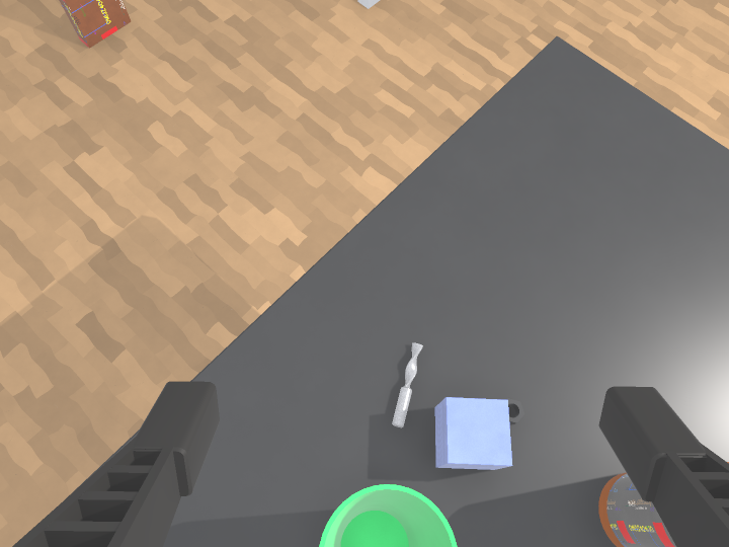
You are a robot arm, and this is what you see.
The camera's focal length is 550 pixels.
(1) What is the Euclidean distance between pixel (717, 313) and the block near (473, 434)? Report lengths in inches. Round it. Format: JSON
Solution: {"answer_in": 12}
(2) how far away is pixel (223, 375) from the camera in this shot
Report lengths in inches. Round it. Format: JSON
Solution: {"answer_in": 19}
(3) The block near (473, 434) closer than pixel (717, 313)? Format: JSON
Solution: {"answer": true}
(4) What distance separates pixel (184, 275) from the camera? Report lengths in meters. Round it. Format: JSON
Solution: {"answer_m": 1.35}
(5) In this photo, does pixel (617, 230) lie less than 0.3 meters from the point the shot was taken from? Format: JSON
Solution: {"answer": false}
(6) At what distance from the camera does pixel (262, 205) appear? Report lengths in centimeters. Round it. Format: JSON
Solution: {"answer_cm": 144}
